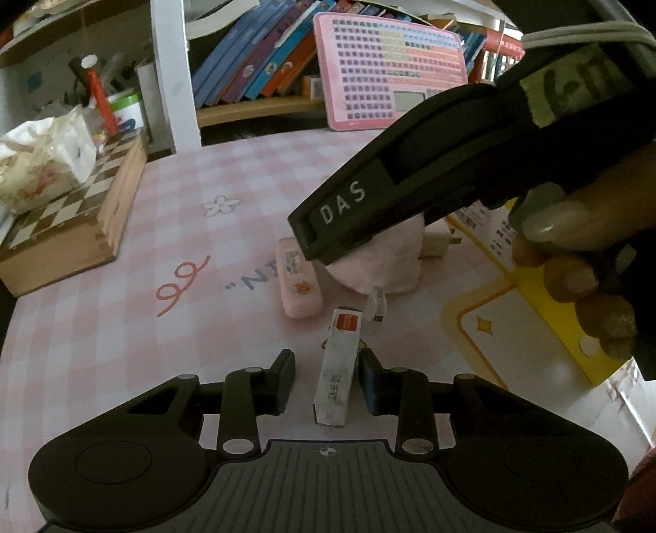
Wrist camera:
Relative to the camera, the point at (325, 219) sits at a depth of 3.7 inches.
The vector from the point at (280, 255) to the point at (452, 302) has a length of 4.9 inches.
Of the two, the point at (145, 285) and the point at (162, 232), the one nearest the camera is the point at (145, 285).
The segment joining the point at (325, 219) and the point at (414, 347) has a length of 4.6 inches.
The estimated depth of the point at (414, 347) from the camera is 7.1 inches.
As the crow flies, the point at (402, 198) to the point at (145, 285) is 8.3 inches.
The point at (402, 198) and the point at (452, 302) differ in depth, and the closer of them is the point at (402, 198).
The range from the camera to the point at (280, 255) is 8.2 inches.
